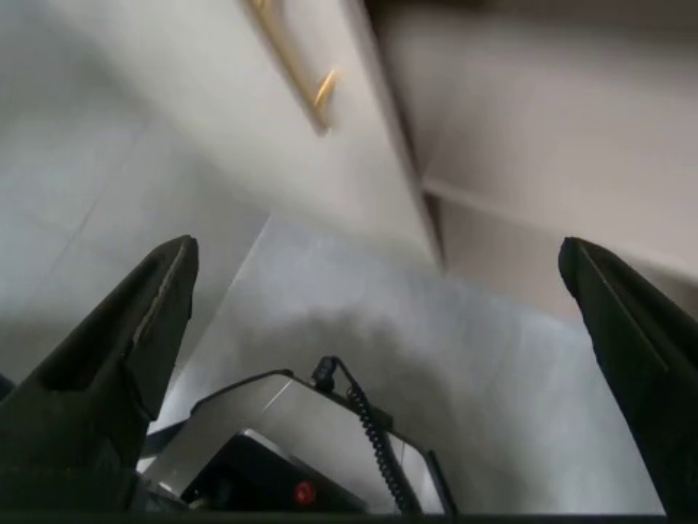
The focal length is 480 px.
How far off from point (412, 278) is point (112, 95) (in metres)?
0.567

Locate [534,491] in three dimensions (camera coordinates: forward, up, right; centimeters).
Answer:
(71.9, -34.9, 28.3)

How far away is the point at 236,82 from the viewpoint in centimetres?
43.4

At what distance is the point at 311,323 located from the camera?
0.956 metres

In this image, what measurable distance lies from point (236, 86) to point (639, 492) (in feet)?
2.474

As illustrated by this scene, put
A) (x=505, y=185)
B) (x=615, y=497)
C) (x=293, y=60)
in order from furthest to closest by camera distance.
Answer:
1. (x=615, y=497)
2. (x=505, y=185)
3. (x=293, y=60)

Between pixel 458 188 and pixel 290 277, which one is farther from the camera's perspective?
pixel 290 277

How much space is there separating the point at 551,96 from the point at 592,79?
41 millimetres

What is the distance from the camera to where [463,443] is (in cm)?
78.9

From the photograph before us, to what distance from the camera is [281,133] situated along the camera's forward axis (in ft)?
1.602

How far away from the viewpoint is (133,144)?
625 mm

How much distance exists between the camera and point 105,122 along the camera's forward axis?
1.917 ft

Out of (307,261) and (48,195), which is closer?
(48,195)

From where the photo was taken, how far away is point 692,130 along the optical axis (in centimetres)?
43.3

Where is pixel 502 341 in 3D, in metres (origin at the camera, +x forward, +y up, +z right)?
(0.800, -0.133, 0.259)

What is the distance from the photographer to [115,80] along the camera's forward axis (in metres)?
0.571

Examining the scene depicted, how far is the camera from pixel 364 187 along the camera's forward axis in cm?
51.7

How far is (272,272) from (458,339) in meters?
0.411

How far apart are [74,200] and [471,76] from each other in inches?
19.93

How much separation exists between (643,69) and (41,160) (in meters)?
0.655

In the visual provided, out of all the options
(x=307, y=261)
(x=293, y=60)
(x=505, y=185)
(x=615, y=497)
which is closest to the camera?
(x=293, y=60)

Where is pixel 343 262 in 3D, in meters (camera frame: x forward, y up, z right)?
(0.952, -0.001, -0.009)

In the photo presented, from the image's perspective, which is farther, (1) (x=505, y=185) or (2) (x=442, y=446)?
(2) (x=442, y=446)
